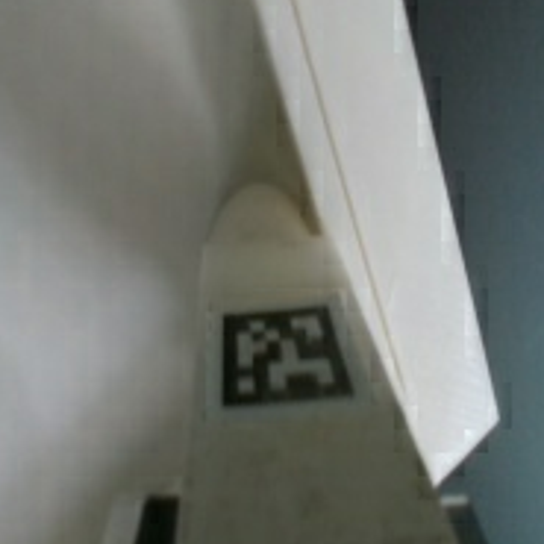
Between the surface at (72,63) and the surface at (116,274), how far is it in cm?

3.5 cm

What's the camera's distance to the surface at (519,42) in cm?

13.8 cm

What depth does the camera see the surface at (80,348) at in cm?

13.8 cm

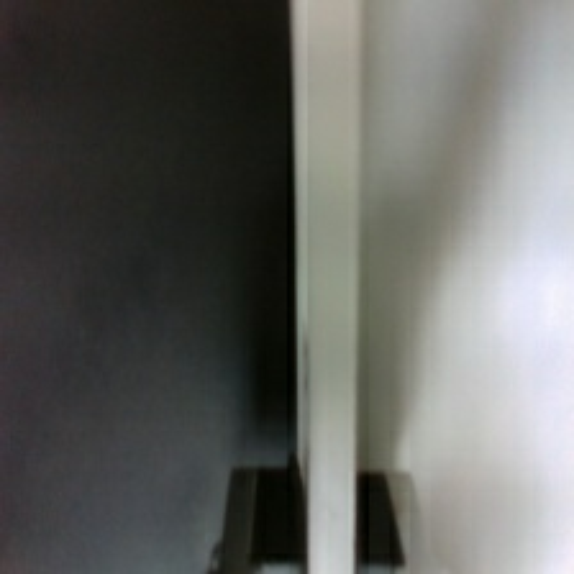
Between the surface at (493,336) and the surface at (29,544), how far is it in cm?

10.3 cm

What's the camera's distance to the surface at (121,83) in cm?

7.7 cm

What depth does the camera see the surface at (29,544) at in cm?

9.0 cm

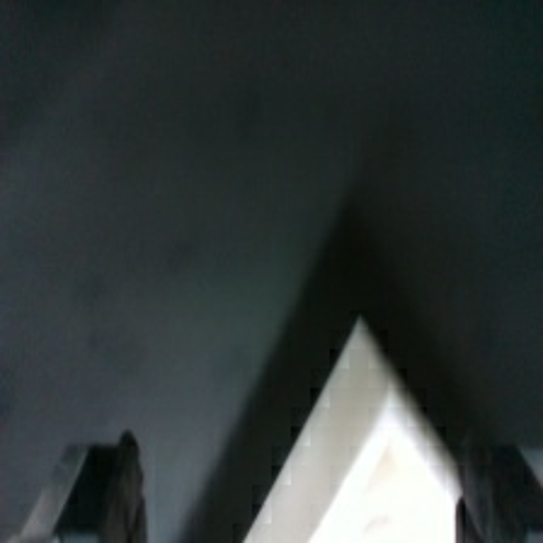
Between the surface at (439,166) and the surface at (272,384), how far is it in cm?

8.0 cm

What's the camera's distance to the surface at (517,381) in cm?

16.7 cm

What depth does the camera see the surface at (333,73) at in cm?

13.7 cm

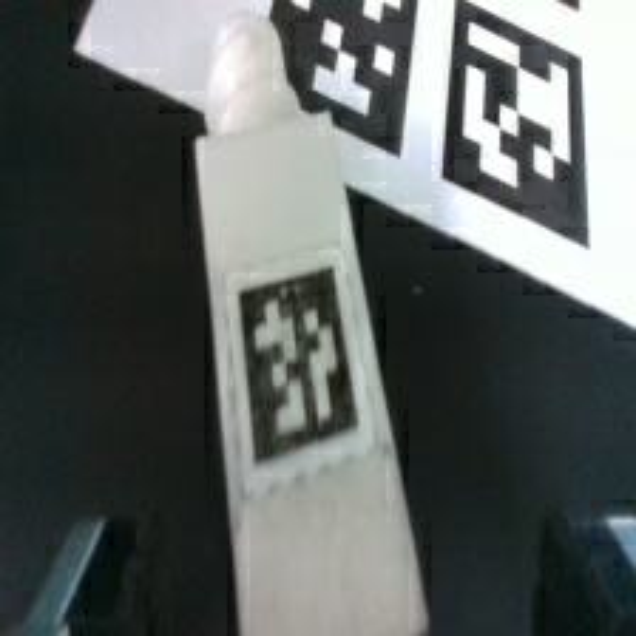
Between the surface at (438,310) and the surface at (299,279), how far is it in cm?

5.4 cm

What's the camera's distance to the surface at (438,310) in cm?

12.6 cm

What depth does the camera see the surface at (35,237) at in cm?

11.6 cm

